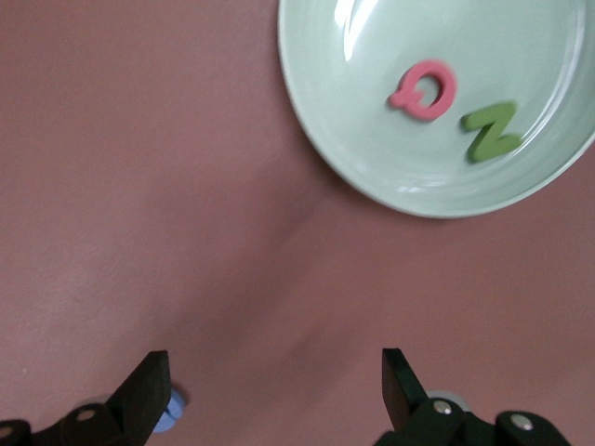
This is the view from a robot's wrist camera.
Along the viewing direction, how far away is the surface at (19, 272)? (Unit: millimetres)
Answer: From the viewpoint of this photo, the surface at (19, 272) is 221 mm away.
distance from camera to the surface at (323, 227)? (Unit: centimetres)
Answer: The range from the camera to the surface at (323, 227) is 23.0 cm.
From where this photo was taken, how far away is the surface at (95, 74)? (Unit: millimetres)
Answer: From the viewpoint of this photo, the surface at (95, 74) is 199 mm away.
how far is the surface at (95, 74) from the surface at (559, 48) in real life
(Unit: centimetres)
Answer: The 3D distance between the surface at (559, 48) and the surface at (95, 74) comes to 27.0 cm.
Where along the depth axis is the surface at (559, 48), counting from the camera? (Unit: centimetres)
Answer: In camera coordinates, the surface at (559, 48) has a depth of 21.3 cm.
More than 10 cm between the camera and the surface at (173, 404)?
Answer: yes
